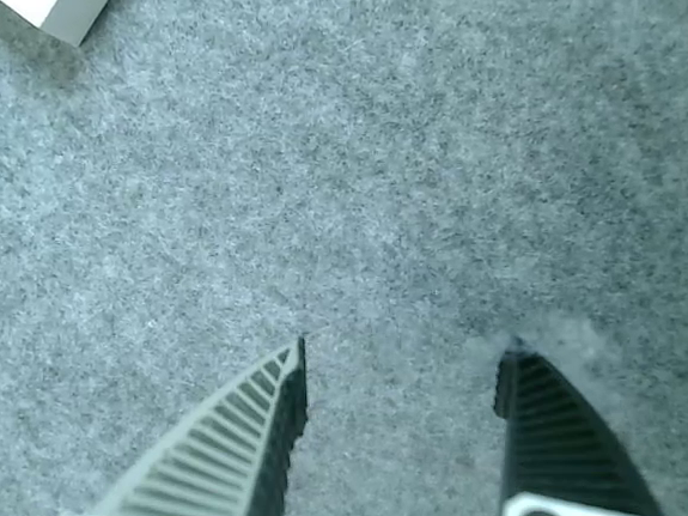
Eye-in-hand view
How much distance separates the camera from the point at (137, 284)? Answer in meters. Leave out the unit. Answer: 0.191
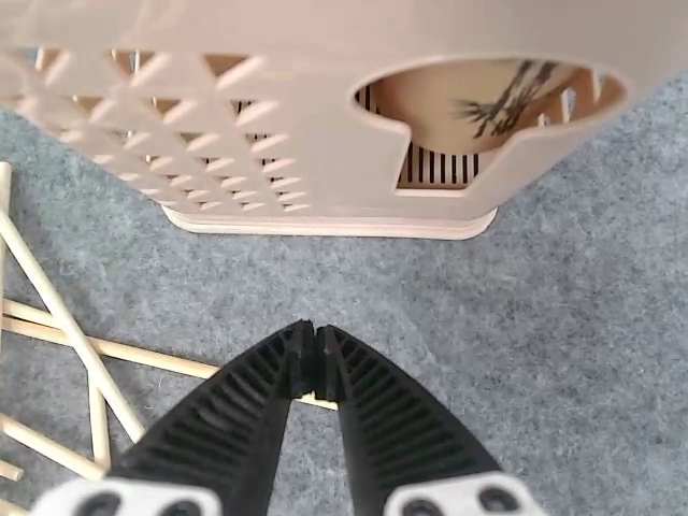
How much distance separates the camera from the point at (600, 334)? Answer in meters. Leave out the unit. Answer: 0.199
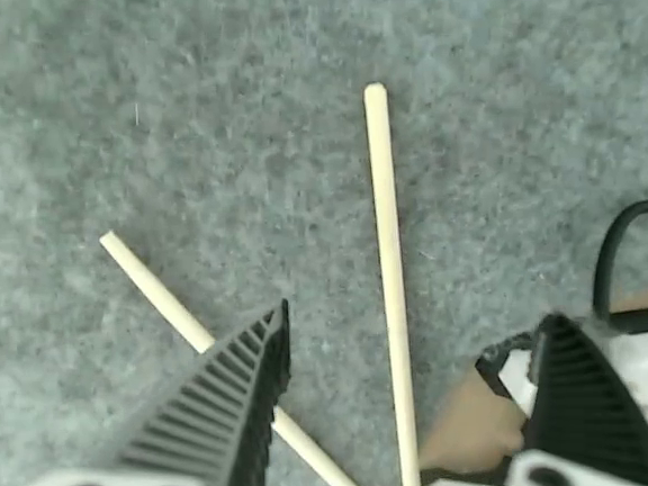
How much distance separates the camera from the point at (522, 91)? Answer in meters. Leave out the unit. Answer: 0.133
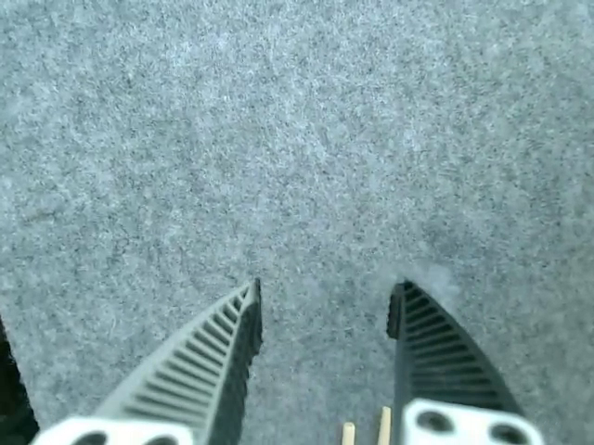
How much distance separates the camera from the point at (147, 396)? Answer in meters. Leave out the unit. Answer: 0.085
